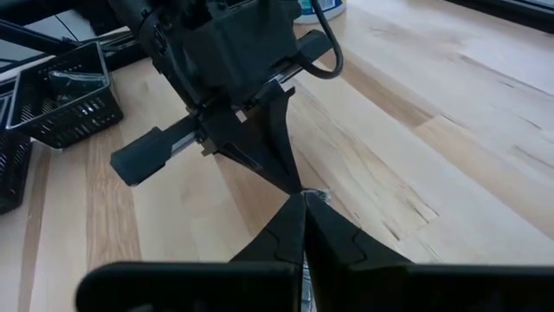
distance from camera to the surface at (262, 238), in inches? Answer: 3 in.
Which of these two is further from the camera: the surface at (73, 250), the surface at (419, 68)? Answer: The surface at (419, 68).
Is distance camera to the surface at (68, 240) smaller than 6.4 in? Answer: No.
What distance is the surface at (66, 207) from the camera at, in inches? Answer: 11 in.
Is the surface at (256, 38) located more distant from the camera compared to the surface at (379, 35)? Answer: No.
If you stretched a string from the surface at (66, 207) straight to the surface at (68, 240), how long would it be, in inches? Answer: 2 in.
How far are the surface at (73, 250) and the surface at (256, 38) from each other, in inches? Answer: 10 in.
